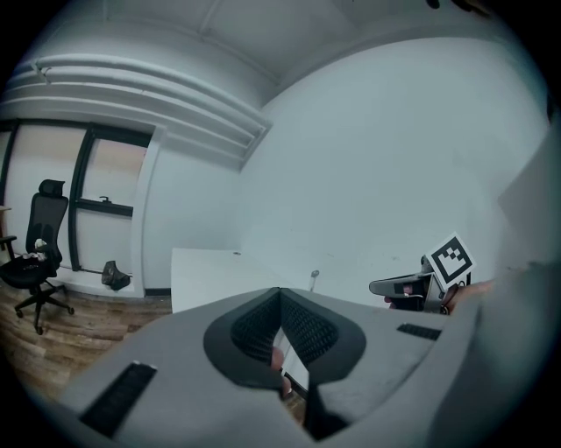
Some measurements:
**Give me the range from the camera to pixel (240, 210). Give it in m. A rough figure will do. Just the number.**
1.4

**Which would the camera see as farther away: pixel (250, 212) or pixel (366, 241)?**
pixel (250, 212)

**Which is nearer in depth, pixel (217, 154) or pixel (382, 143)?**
pixel (382, 143)

